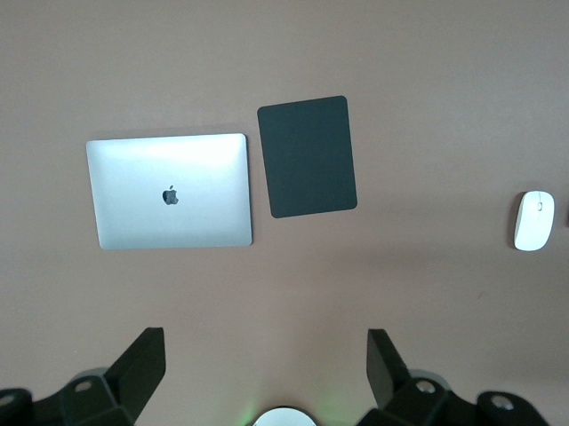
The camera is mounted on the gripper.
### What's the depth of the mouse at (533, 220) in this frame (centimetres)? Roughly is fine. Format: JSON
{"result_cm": 62}

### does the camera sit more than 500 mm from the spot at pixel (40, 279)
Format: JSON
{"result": true}

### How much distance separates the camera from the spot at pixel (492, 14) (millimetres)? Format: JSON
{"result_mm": 590}

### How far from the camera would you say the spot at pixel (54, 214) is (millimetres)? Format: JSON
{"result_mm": 676}

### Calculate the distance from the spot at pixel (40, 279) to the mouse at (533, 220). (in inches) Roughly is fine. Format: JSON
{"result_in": 38}

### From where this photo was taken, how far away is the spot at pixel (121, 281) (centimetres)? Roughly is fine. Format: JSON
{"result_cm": 70}

